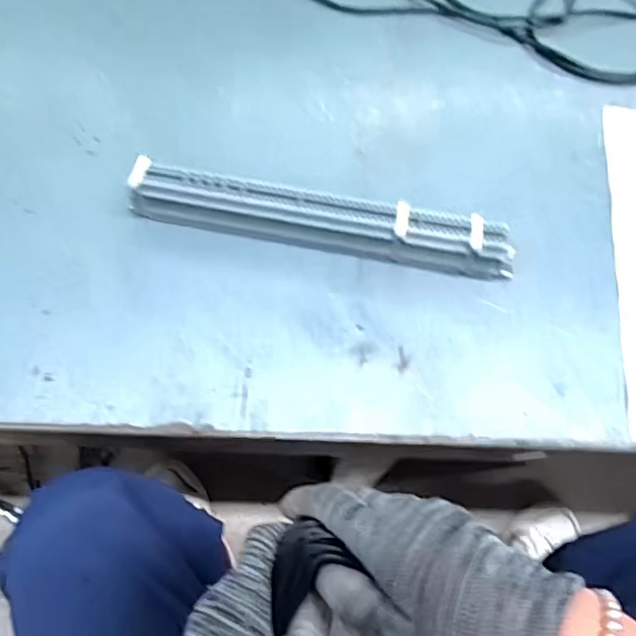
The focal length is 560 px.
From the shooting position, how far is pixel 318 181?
2.052 feet

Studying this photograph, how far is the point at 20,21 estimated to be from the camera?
740 millimetres

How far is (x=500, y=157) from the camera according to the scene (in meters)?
0.654

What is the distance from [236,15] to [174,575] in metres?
0.678

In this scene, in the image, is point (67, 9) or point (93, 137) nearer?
point (93, 137)

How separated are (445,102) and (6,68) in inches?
21.37

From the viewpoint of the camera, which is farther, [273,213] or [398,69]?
[398,69]

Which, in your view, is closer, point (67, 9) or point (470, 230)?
point (470, 230)

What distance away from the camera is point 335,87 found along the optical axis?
69.0 centimetres

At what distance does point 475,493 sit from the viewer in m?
0.950

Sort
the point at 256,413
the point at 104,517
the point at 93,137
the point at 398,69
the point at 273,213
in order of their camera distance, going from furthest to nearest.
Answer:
the point at 398,69
the point at 93,137
the point at 273,213
the point at 256,413
the point at 104,517

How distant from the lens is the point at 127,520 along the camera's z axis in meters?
0.434

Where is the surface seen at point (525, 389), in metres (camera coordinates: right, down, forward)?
(0.193, 0.067, 0.525)

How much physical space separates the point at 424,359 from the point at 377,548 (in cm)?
28.0

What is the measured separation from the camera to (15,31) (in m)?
0.729

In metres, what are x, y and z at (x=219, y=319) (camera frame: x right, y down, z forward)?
(-0.093, 0.002, 0.532)

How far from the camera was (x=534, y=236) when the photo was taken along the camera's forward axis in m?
0.606

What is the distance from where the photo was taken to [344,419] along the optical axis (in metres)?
0.496

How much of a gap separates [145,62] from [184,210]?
0.876 feet

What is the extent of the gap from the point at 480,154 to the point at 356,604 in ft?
1.761

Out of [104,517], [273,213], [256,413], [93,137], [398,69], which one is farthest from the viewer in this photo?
[398,69]

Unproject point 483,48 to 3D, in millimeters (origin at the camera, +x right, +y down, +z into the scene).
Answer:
(219, -356, 743)

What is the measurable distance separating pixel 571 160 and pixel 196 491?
0.677 m
